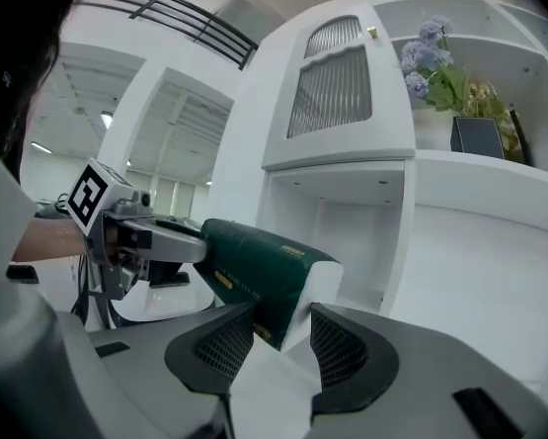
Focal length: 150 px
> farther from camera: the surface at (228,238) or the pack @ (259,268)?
the surface at (228,238)
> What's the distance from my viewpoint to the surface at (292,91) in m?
0.32 m
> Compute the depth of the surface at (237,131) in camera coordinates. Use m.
1.15 m
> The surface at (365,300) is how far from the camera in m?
0.35 m
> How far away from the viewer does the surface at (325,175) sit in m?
0.26 m
